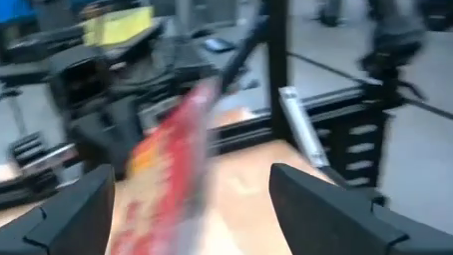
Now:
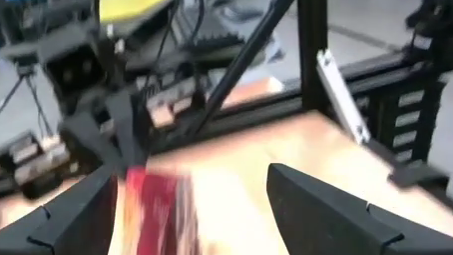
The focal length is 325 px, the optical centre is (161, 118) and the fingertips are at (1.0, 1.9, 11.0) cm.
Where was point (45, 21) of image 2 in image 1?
[48, 43]
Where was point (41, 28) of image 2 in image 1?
[43, 49]
